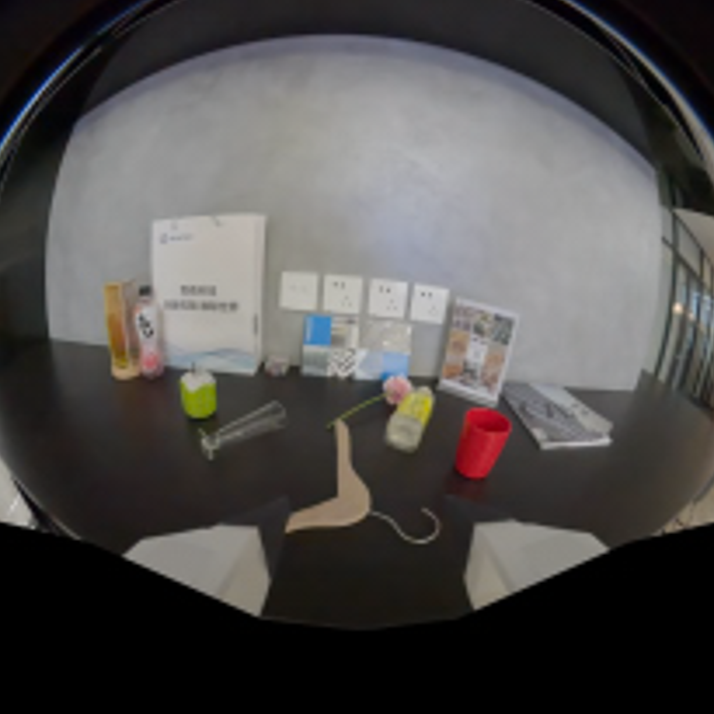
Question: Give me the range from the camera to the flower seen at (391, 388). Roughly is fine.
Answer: Roughly 60 cm

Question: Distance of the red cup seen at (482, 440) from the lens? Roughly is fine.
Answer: Roughly 38 cm

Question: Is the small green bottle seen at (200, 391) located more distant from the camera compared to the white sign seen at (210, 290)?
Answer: No

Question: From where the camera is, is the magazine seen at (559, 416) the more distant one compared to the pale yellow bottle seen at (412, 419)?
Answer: Yes

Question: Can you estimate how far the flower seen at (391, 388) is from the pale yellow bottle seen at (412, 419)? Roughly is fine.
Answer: Roughly 15 cm

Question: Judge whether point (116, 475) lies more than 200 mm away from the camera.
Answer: Yes

